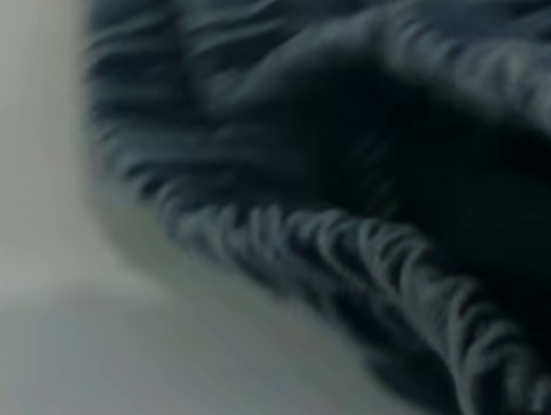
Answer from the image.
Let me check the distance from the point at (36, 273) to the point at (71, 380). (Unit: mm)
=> 23
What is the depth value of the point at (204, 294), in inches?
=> 9.4
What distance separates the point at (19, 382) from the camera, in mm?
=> 230
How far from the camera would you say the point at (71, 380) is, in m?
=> 0.231
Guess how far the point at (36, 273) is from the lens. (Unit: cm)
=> 23.4
